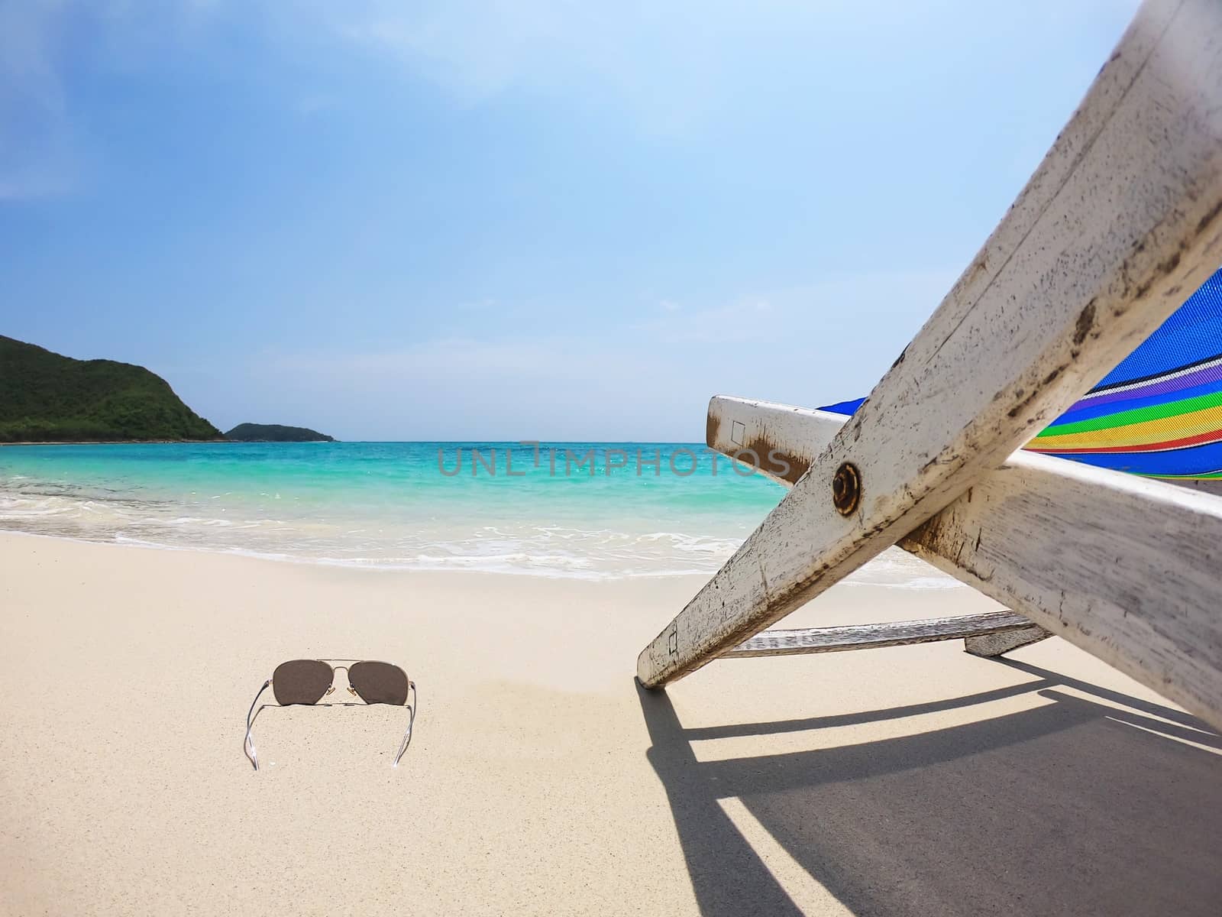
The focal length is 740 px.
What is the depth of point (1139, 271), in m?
0.266
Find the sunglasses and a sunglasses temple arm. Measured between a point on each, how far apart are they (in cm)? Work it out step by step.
Sunglasses: at (323, 685), depth ≈ 67.2 cm
Sunglasses temple arm: at (248, 725), depth ≈ 62.2 cm
Gap in the image plane ≈ 4.7 cm
Depth gap = 67.2 − 62.2 = 5.0 cm
Distance = √(gap in the image plane² + depth gap²) = √(4.7² + 5.0²) = 6.9 cm
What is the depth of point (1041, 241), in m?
0.291
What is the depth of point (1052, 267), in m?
0.286
